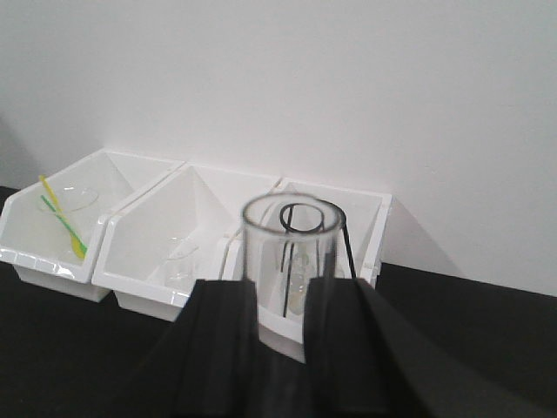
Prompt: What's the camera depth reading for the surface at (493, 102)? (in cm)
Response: That's 50.2 cm.

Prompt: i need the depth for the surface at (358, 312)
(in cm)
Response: Around 10.1 cm.

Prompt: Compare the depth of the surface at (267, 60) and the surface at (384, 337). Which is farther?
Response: I think the surface at (267, 60).

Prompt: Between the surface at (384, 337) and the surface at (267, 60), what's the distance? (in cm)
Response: About 52.4 cm.

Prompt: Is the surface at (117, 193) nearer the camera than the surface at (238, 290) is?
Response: Nope.

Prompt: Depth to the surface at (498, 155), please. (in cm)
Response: Maybe 52.6 cm.

